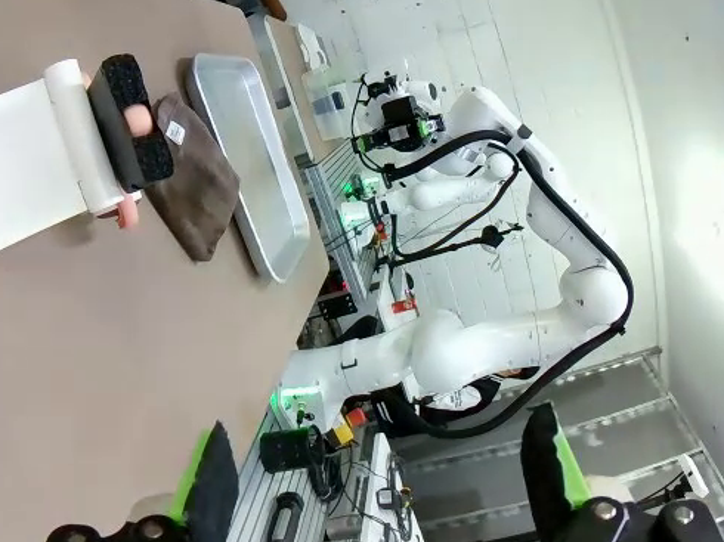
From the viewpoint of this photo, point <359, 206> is 7.2 ft away.
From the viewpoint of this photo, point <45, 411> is 1.1 ft away.
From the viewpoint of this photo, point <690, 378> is 11.4 ft away.
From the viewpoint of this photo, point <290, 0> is 11.1 ft away.
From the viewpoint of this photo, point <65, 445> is 1.1 ft away.
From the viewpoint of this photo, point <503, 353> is 3.1 ft away.
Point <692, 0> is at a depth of 7.1 ft.
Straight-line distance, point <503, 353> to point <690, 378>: 11.3 ft.
